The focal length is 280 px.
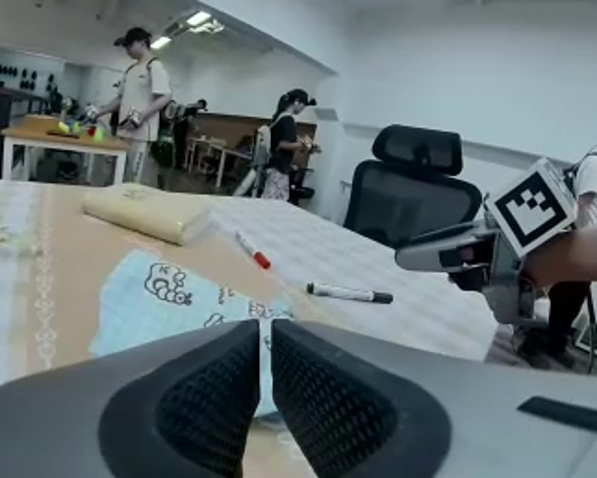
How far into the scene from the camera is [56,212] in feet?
1.368

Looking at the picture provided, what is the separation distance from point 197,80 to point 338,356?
6212 mm

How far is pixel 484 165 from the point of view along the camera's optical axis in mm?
2779

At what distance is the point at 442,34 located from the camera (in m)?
2.703

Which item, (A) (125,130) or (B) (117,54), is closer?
(A) (125,130)

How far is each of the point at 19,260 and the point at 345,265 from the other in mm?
557

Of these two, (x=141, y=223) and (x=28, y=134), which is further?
(x=28, y=134)

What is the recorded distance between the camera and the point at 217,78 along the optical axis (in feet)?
16.059

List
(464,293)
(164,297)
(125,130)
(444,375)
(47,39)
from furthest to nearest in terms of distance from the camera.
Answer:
1. (47,39)
2. (125,130)
3. (464,293)
4. (164,297)
5. (444,375)

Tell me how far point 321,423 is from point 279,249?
50.2cm

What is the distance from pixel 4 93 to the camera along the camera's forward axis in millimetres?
1272

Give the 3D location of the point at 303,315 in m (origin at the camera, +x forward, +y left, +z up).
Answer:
(0.379, -0.007, -0.103)

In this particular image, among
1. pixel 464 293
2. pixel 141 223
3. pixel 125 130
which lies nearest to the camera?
pixel 141 223

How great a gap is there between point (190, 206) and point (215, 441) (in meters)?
0.525

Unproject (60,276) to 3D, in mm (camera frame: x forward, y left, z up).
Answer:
(276, 288, -59)

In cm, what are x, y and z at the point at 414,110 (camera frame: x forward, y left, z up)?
(309.5, -145.2, 151.3)

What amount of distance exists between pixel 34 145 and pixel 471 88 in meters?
4.034

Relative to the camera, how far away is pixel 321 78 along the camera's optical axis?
147.77 inches

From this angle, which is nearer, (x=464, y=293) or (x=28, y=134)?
(x=464, y=293)

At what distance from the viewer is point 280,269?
49.5cm

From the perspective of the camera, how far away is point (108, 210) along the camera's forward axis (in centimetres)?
45.2

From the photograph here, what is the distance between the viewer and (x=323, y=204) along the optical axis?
157.59 inches

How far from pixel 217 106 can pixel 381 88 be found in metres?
3.323
